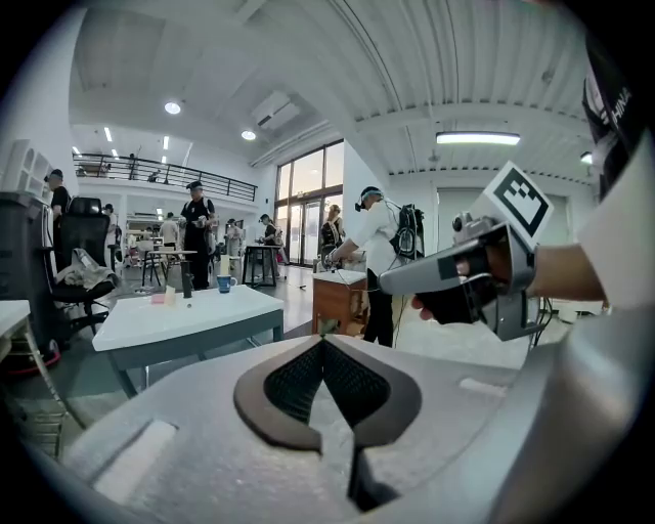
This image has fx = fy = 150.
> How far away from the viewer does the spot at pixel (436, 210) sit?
9.3 ft
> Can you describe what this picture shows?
A wide-angle view of a large white indoor workspace with several people standing around tables, a black office chair on the left, a raised railing at the back, and a hand holding a grey device with a black-and-white square marker on the right.
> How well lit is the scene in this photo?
It is brightly lit, with ceiling lights and daylight from the large windows.
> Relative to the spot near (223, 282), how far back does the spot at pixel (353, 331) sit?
3.3 ft
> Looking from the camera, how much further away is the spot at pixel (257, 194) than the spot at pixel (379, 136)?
14.8 ft
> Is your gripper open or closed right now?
It looks partly open, with the jaws touching or nearly touching at the tips and a gap between them.
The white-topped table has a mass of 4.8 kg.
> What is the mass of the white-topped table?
4.8 kg
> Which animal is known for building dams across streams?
The beaver
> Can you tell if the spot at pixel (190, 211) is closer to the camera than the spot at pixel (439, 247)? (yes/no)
yes
